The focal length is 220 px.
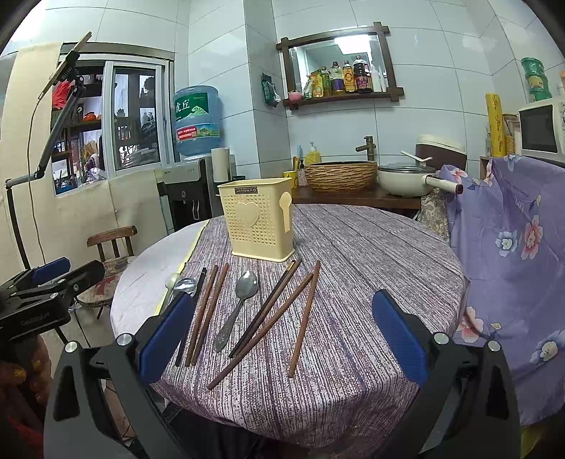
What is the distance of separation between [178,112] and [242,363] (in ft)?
3.868

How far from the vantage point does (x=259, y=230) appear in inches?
16.86

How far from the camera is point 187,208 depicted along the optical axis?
1141mm

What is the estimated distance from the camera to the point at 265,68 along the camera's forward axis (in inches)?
43.38

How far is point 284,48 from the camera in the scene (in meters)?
1.159

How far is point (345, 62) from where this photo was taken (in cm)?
103.1

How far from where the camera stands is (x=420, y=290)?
278mm

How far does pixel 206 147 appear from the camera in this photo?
1072 millimetres

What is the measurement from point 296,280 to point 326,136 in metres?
1.200

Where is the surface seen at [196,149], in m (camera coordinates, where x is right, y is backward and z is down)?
(-0.452, -1.051, -0.418)

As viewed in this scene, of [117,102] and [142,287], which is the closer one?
[142,287]

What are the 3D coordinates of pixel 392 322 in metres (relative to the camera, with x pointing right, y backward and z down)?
(0.051, -0.086, 0.043)

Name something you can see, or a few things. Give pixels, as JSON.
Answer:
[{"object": "floral purple cloth", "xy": [516, 248]}]

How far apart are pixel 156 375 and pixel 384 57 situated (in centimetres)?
155.0

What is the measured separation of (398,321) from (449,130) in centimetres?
142.7

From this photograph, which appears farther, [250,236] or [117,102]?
[117,102]

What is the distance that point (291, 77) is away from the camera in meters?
1.241

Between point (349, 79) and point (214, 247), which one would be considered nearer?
point (214, 247)
